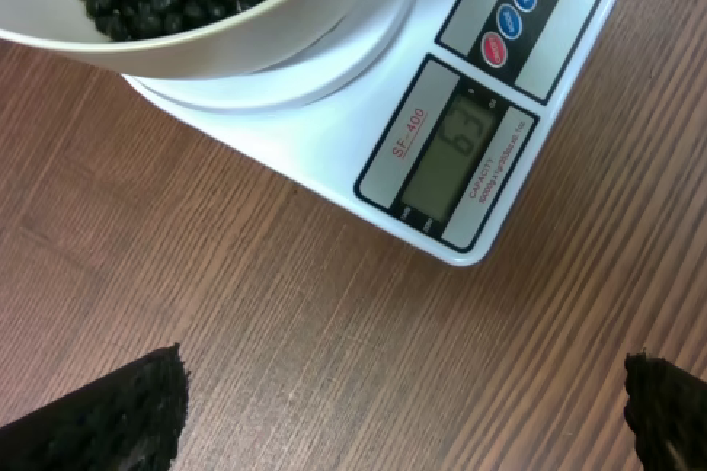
vertical gripper-frame offset to the white bowl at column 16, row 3? Answer in a sentence.
Answer: Moving 6.6 centimeters up aligns it.
Report the depth value at the scale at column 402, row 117. Tell me briefly.
Answer: About 19.7 centimeters from the camera.
The display at column 434, row 189 is how far from the camera? Tell me briefly.
Answer: 19.7 centimeters.
Would a move to the left bring the gripper in line with the white bowl?
Answer: Yep.
For alignment with the scale, what lateral step should the arm take? Answer in a sentence.
Answer: That's 0.6 centimeters left.
